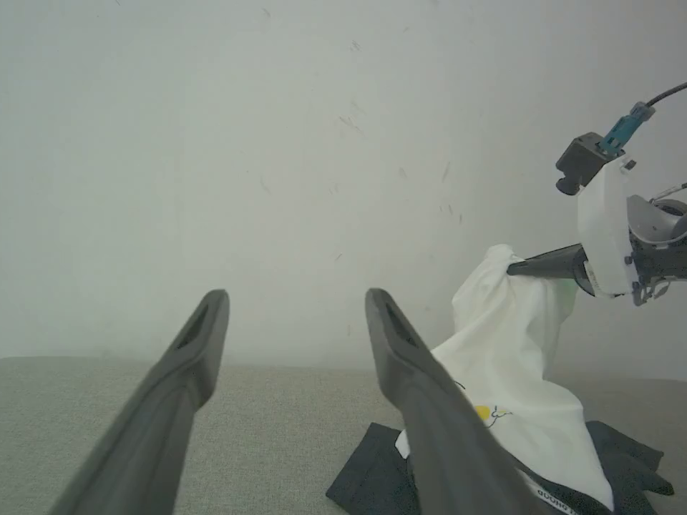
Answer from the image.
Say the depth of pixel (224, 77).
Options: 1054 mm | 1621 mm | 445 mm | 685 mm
445 mm
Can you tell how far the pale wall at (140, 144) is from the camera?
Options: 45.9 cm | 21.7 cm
45.9 cm
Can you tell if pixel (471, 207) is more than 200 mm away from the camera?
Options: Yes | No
Yes
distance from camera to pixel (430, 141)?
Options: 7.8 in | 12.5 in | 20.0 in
20.0 in
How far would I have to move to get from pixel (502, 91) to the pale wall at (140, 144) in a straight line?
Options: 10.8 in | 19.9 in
19.9 in
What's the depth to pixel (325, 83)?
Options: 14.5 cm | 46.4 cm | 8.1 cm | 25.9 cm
46.4 cm
